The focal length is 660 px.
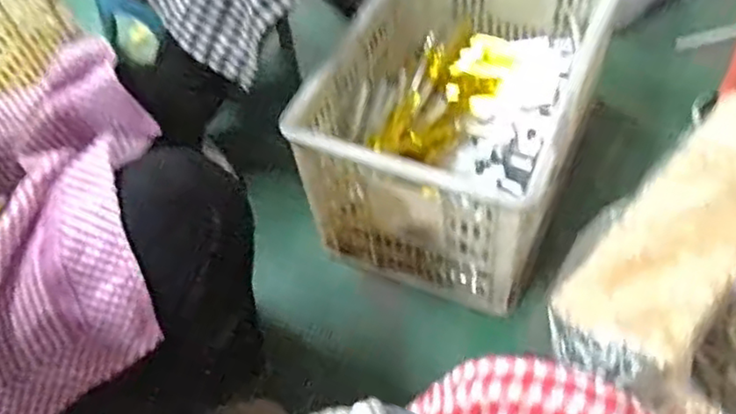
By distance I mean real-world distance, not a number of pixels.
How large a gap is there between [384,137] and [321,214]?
148 millimetres

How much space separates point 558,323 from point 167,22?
0.624 meters

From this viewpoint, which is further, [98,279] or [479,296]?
[479,296]

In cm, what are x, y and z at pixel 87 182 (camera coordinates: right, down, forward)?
(-21.1, -1.8, 50.2)

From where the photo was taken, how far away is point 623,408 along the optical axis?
1.440ft

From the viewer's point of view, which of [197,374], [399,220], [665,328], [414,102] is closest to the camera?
[665,328]

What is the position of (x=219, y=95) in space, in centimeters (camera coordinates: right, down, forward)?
(-22.0, -16.4, 99.1)

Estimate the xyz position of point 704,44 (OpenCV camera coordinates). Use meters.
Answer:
(0.579, -0.277, 1.136)

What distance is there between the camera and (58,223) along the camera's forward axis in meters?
0.494

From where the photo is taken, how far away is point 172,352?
0.638 meters

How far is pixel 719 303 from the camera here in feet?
1.787

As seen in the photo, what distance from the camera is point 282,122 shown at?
767 mm

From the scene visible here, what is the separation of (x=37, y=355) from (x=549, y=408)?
361 mm

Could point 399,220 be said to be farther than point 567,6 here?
No

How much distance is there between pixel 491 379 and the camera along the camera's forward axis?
471 mm

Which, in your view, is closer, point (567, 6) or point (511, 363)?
point (511, 363)

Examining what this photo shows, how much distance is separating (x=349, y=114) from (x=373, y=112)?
0.064 metres

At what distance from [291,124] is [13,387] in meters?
0.404

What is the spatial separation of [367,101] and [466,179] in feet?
0.648

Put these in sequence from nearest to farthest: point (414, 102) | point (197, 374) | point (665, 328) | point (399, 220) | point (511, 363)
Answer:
point (511, 363)
point (665, 328)
point (197, 374)
point (399, 220)
point (414, 102)

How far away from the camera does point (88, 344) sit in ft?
1.575

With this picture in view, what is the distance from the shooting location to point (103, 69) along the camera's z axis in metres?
0.566

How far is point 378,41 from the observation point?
90.6 cm
